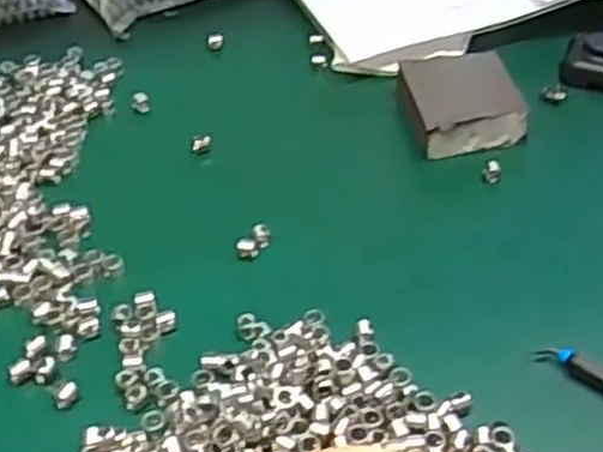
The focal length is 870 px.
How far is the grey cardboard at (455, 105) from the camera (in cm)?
56.6
